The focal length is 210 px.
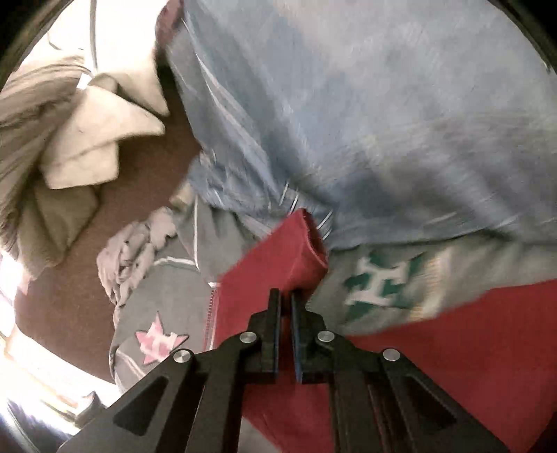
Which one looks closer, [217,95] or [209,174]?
[217,95]

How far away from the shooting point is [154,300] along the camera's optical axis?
0.270 m

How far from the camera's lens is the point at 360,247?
0.237 metres

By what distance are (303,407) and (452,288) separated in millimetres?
135

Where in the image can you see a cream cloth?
(97, 139)

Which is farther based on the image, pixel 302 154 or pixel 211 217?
pixel 211 217

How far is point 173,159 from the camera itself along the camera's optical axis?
379mm

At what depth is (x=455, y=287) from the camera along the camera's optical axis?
122mm

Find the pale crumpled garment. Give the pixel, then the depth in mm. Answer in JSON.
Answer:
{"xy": [132, 251], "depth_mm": 343}

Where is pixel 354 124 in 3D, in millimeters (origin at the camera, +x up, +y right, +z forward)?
(91, 58, 147)

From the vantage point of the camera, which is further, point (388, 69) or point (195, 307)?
point (195, 307)

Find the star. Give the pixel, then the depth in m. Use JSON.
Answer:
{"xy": [158, 340], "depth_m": 0.237}

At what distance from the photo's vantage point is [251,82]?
188mm

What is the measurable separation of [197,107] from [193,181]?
0.117 metres

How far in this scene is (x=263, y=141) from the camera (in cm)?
22.9

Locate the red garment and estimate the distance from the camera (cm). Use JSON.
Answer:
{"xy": [264, 278], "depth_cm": 15.3}

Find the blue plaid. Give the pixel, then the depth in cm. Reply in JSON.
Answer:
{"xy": [383, 122], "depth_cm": 12.8}

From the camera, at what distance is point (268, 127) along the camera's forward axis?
0.218 metres

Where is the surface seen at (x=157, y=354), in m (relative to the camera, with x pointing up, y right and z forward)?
(-0.160, -0.174, 0.228)

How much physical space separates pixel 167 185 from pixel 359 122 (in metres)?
0.385

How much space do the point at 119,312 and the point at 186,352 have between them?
1.181 ft

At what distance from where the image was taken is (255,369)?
0.209 feet
